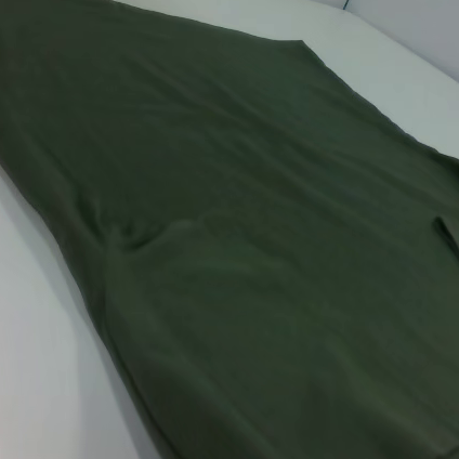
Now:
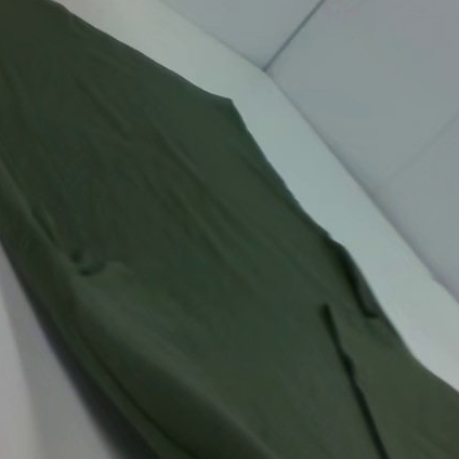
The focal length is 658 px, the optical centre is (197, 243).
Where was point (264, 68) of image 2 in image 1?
[343, 6]
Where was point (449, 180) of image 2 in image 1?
out of view
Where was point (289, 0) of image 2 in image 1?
out of view
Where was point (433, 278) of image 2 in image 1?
out of view
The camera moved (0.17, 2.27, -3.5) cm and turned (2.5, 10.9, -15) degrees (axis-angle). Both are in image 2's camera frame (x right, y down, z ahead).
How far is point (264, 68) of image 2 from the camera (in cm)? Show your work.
Match in image 1: (343, 6)
Lens distortion: small
With the camera's turn undone = (343, 6) rotated by (-2.5, -10.9, 15) degrees = (266, 72)
Parallax in y = 72 - 68 = 4 px, too small to triangulate
Estimated depth: about 134.1 cm
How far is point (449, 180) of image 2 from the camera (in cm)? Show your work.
Match in image 1: out of view, so can't triangulate
Estimated depth: about 105.2 cm
